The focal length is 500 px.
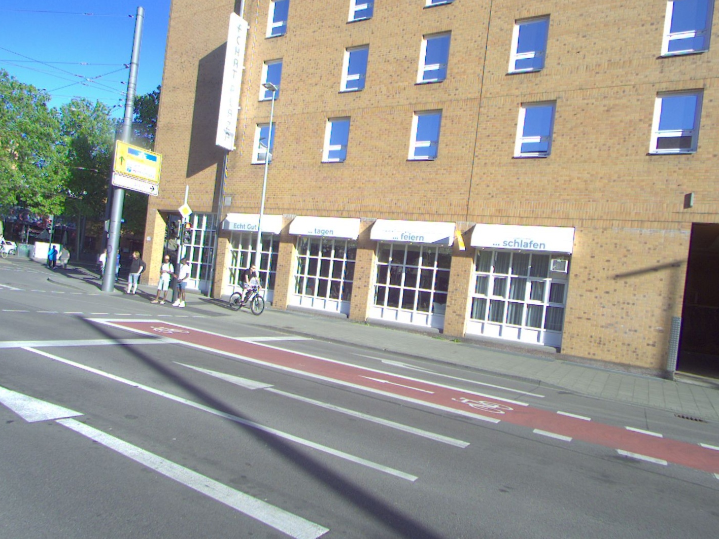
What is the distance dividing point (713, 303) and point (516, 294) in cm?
1754

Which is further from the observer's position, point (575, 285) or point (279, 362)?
point (575, 285)

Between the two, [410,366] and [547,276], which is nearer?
[410,366]

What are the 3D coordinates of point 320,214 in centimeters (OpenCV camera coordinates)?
(-162, -217, 2055)

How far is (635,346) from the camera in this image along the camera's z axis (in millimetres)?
14697

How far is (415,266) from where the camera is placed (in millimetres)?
20173

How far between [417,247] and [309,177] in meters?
5.58

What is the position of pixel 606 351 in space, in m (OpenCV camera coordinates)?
(7.34, 2.35, 15.06)

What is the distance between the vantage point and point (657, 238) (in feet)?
48.1

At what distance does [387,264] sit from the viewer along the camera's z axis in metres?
19.1

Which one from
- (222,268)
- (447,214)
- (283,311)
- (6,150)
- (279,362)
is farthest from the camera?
(6,150)

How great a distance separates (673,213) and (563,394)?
7292mm

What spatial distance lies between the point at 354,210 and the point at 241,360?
1161cm

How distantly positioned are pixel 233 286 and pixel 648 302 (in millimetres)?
16420

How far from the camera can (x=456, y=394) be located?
28.6 feet

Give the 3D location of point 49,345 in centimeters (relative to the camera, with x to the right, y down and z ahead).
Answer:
(-501, 118, 793)

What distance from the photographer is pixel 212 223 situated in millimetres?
23924

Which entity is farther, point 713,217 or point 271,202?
point 271,202

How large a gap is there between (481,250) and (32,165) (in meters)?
68.5

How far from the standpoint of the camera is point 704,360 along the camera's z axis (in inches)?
809

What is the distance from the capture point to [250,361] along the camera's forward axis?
29.7 ft

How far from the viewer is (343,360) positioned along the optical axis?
1097cm

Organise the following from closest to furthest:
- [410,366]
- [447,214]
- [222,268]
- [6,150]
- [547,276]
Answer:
[410,366] → [547,276] → [447,214] → [222,268] → [6,150]
